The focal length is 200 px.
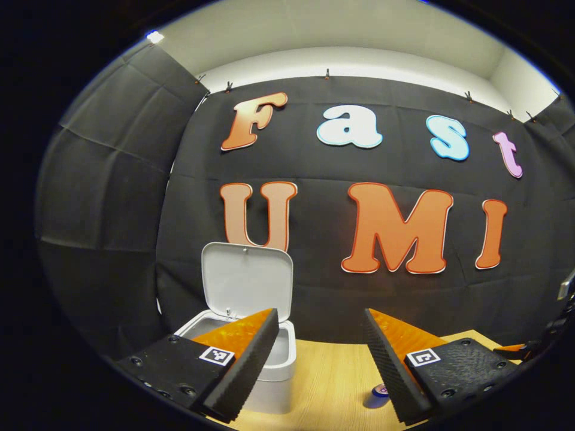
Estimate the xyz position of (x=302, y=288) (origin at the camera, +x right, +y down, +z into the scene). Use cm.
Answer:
(4.9, 30.5, 66.2)

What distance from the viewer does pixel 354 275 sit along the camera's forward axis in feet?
1.952

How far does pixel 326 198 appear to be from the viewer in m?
0.627

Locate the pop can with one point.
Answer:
(378,395)

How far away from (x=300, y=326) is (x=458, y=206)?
81.4 centimetres

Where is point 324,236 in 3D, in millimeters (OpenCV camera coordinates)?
(124, 81, 630)

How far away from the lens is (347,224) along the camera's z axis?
0.604 meters

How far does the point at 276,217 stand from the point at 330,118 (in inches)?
19.66

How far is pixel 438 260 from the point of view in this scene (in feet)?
1.604

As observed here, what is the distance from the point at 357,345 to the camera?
0.630 metres

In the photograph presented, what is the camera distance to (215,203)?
78.6 centimetres

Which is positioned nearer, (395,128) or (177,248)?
(395,128)

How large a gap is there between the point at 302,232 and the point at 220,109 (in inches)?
34.31

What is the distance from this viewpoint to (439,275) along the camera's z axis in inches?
19.22

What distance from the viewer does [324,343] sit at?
67.7 centimetres

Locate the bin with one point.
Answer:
(281, 366)

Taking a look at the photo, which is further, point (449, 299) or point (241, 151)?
point (241, 151)

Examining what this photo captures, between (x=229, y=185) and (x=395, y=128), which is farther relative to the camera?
(x=229, y=185)

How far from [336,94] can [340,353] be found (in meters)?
1.288
